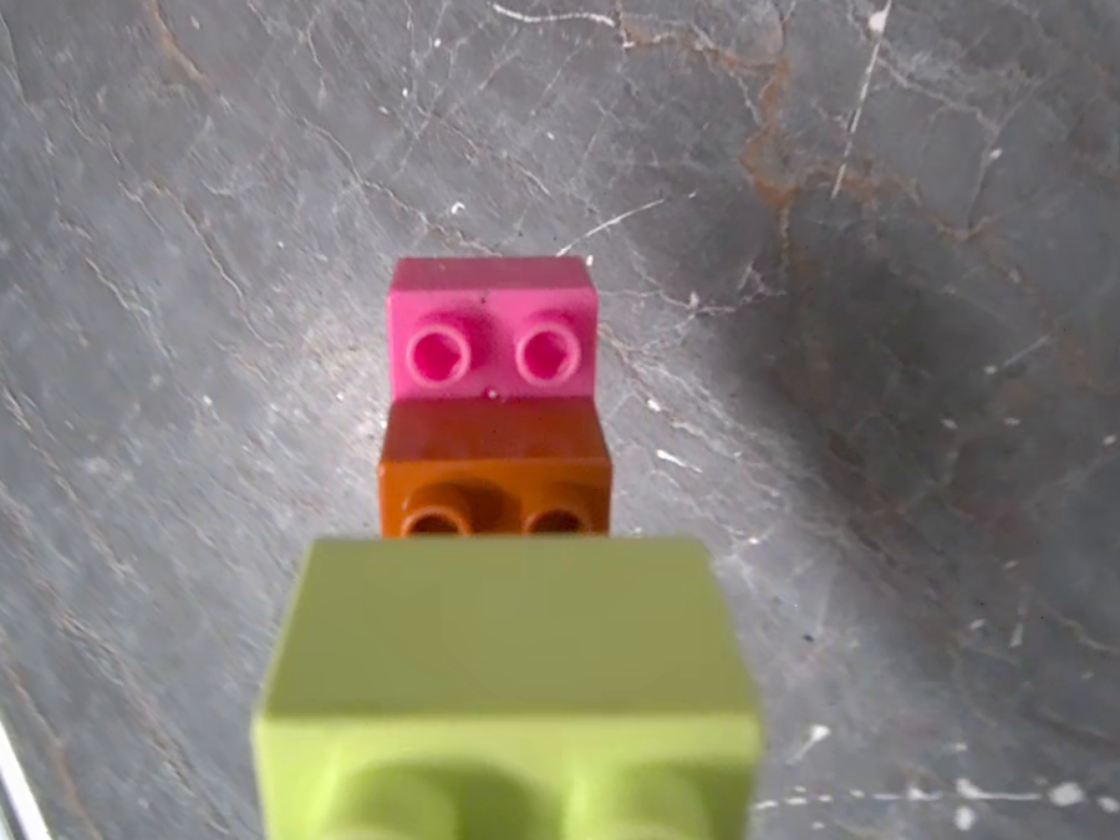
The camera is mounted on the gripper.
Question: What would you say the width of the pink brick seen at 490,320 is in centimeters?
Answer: 2.0

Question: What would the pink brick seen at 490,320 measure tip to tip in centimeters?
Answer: 3.0

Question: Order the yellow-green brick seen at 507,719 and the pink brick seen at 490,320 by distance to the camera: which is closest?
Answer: yellow-green brick

